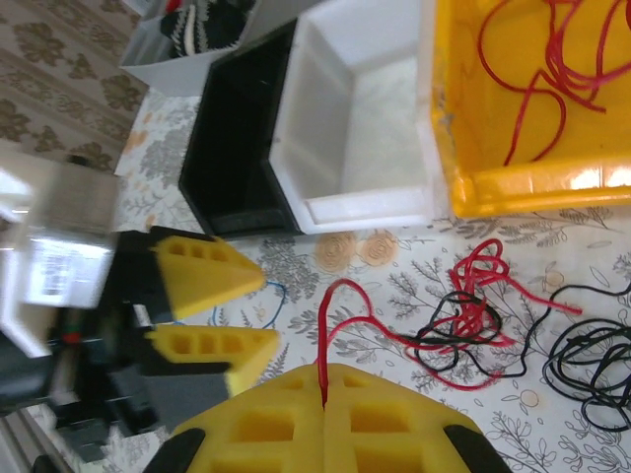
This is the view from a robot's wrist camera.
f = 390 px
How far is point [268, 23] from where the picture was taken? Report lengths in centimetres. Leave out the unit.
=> 38.7
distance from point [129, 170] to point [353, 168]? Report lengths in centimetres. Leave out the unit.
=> 44.8
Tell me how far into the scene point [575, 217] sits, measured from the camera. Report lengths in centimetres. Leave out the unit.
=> 22.6
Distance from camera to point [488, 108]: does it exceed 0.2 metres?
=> Yes.
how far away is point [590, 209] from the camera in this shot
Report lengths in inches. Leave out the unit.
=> 8.8
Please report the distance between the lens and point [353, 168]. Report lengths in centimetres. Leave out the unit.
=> 33.7
